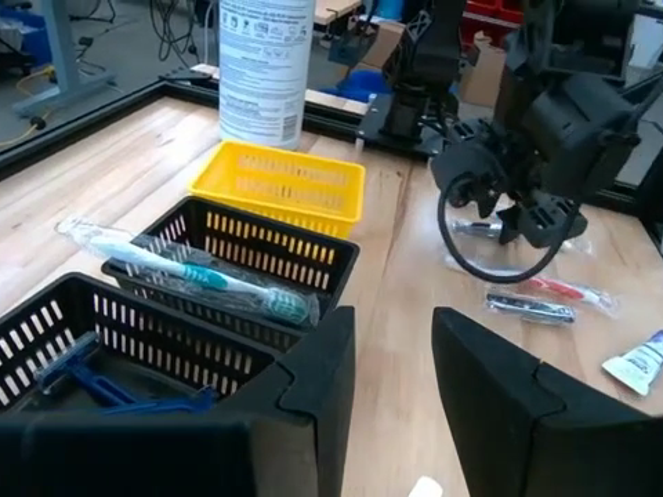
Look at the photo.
Q1. If a person looks straight into the lens, is the teal toothbrush at (209,276) on their left side relative to the blue razor at (90,380)?
A1. yes

Q2. If a robot correctly reported which side of the teal toothbrush at (209,276) the blue razor at (90,380) is on, what did it report, left or right?
A2. left

